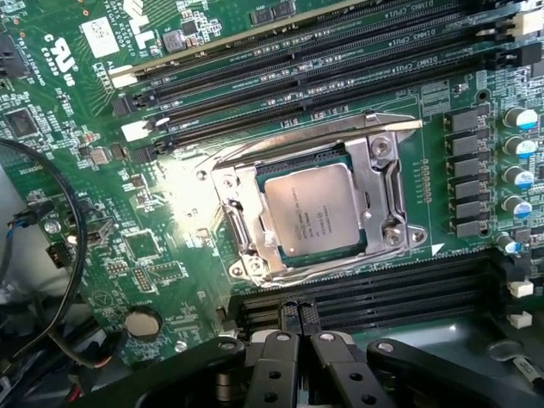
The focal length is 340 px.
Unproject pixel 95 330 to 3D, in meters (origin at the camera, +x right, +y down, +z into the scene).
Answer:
(-0.112, 0.080, 0.212)

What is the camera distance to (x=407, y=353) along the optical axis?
0.306ft

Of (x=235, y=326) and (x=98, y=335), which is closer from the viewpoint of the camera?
(x=235, y=326)

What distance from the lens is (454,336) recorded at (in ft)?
0.616

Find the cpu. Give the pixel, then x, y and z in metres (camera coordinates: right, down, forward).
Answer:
(318, 209), at (0.022, 0.003, 0.156)

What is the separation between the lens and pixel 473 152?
5.84 inches

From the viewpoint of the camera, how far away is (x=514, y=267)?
15.7 cm

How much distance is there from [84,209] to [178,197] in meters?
0.050

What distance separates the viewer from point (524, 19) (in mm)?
112

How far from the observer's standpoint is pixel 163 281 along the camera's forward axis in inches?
7.41

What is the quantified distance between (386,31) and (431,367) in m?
0.117

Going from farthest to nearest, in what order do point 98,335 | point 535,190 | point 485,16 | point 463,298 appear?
point 98,335, point 463,298, point 535,190, point 485,16

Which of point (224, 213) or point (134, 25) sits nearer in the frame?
point (134, 25)

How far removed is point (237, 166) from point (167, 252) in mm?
65

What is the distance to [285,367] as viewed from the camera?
86 mm

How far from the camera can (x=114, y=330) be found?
207 millimetres

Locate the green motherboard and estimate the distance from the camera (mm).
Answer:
(160, 247), 179 mm

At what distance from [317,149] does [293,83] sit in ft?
0.096

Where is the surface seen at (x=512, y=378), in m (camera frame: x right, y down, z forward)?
(0.117, 0.085, 0.162)
